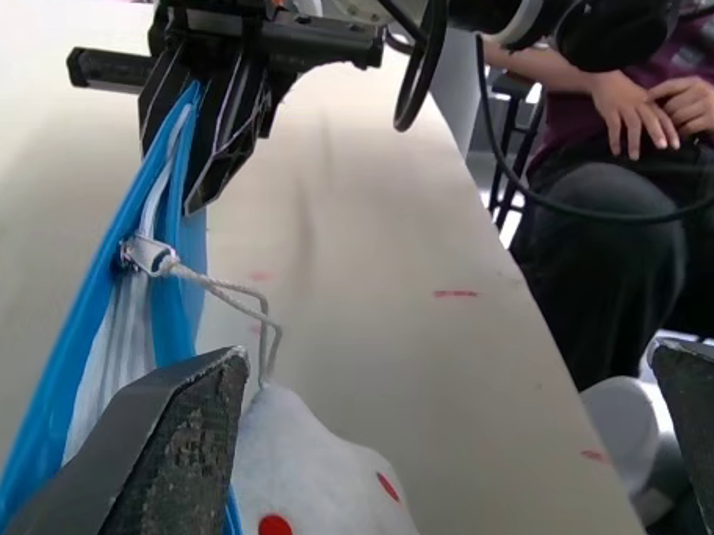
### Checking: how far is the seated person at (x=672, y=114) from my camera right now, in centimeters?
86.5 cm

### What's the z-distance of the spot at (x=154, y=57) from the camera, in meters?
0.229 m

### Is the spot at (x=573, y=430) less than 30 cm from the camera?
yes

